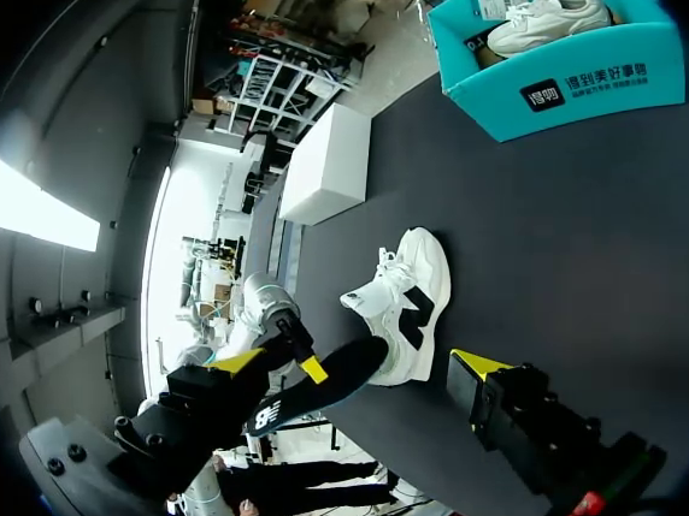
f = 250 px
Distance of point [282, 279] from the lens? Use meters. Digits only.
1.296
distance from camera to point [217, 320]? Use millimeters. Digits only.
3951
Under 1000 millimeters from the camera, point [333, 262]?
Yes.
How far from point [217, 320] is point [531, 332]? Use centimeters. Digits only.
455.7
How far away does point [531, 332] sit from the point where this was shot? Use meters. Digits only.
0.269
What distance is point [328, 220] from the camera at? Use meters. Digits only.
0.890
